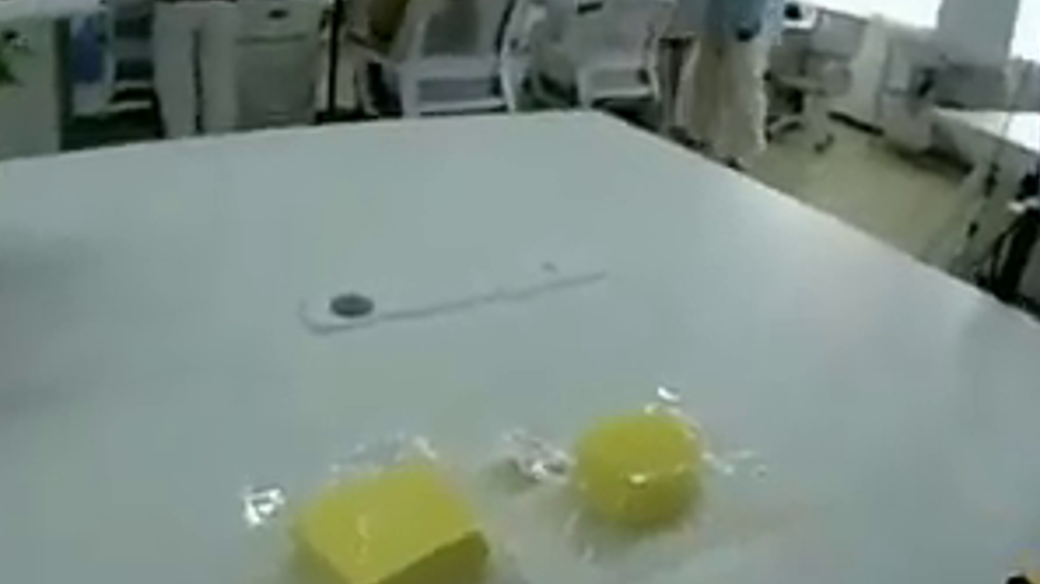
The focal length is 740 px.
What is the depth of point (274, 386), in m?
0.51
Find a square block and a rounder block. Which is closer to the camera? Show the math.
Square block: pixel (390, 547), depth ≈ 34.6 cm
Rounder block: pixel (639, 466), depth ≈ 44.2 cm
Compare the depths: 34.6 < 44.2
Closer: square block
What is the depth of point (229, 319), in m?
0.58
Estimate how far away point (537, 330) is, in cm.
64.8
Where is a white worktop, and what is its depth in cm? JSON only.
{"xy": [639, 292], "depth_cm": 74.4}
